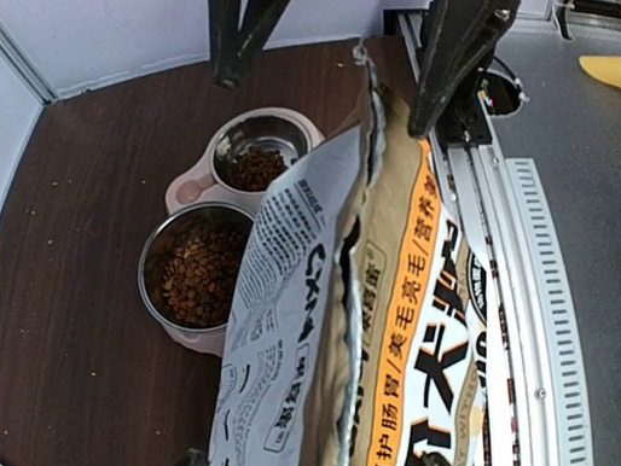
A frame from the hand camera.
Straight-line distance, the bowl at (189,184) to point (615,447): 21.5 inches.
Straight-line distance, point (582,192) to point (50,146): 32.9 inches.
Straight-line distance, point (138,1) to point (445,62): 26.4 inches.
